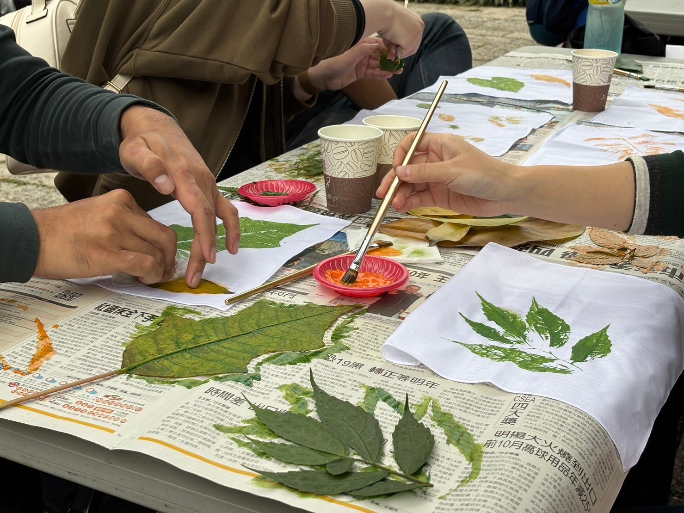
[request] In the actual world, the paintbrush at (x=389, y=195) is how far from the brown patterned paper cup at (x=349, y=166) (m)?
[reply] 0.125
[request] Identify whichever of the gray sweater cuff at (x=640, y=195) and the brown patterned paper cup at (x=349, y=166) lies farther from the camera.
[reply] brown patterned paper cup
[request] the depth at the green leaf at (x=226, y=341) (m)?
[reply] 0.855
[request] Distance of the paintbrush at (x=389, y=195) from the lens (m)?
[reply] 0.982
[request] How far is the red plastic dish at (x=366, y=267) from me, looking through this camera (m)?
[reply] 0.970
[request] point (x=126, y=225) further from lens than point (x=429, y=427)
[reply] yes
[request] Measure the red plastic dish at (x=366, y=267) to the gray sweater cuff at (x=640, y=195), straight line. (in m)
[reply] 0.254
